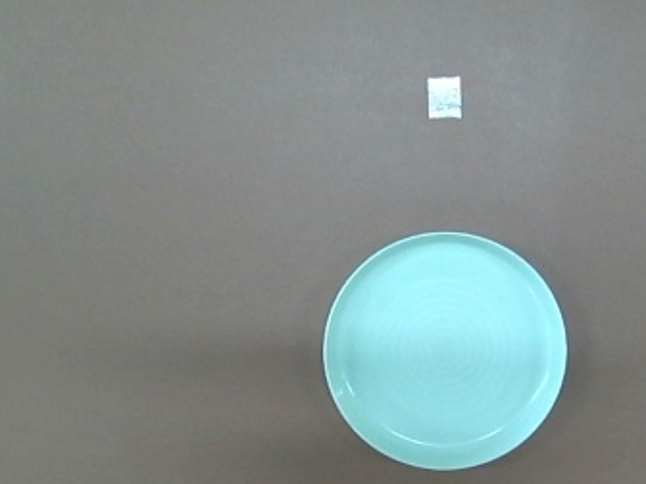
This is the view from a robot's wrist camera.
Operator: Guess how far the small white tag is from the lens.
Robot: It's roughly 55.8 centimeters from the lens.
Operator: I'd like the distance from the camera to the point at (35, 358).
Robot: Roughly 60.7 centimeters from the viewpoint.
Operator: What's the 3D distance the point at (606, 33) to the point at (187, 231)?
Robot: approx 34.4 centimeters
